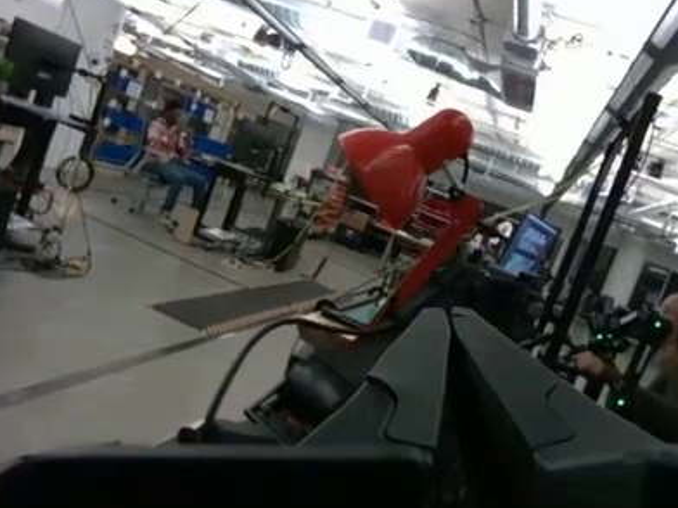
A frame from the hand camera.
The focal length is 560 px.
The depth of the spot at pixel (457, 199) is 609 millimeters.
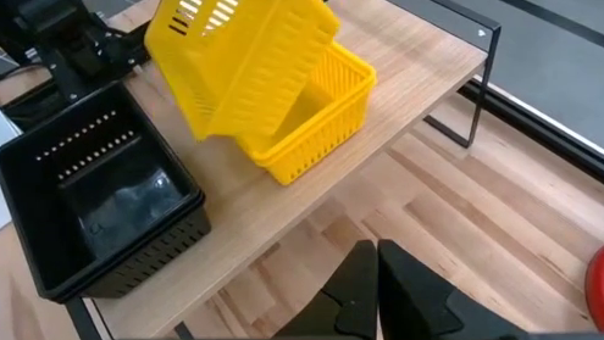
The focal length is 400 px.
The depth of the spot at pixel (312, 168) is 345 millimeters.
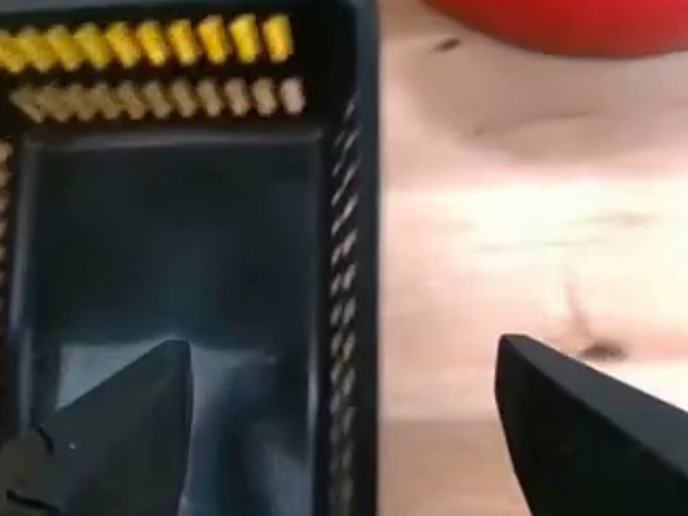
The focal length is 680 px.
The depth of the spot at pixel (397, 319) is 179 millimeters.
